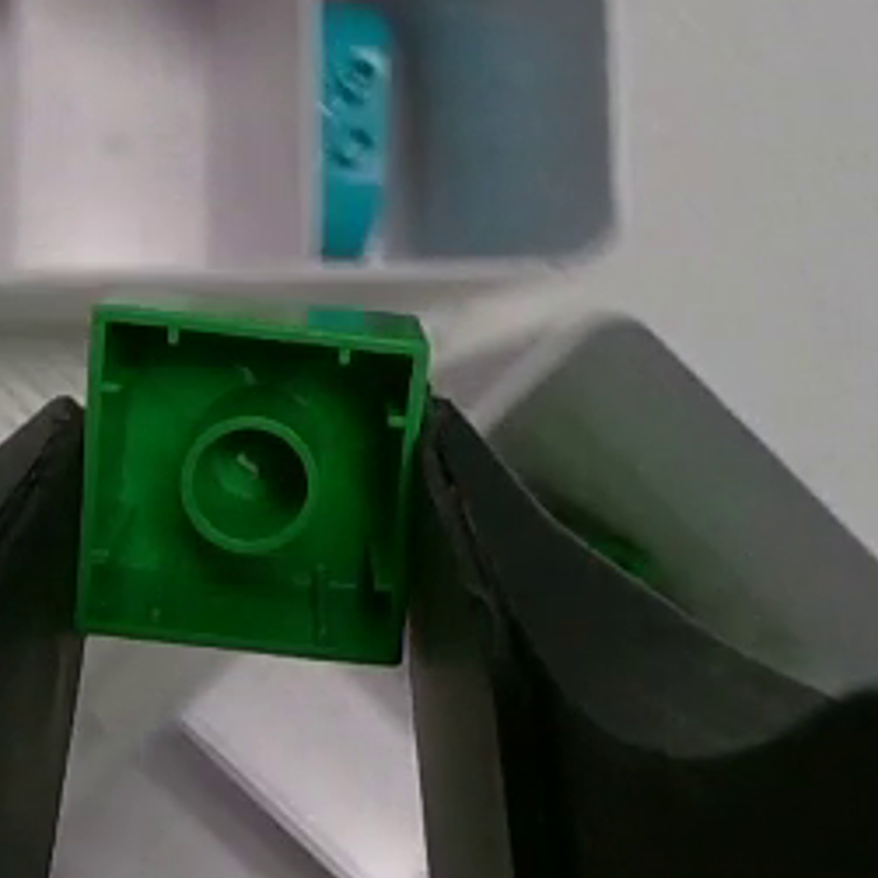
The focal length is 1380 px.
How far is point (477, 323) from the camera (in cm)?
36.0
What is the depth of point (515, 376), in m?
0.228
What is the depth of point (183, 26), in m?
0.351
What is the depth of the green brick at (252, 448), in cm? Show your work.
Real size ≈ 3.1 cm
Edge pixels: (235, 644), (264, 313)
Size in pixels = √((264 - 235)² + (644 - 313)²) = 332 px
Distance from the camera = focal length · real size / size in pixels = 1380 · 3.1 / 332 = 12.9 cm
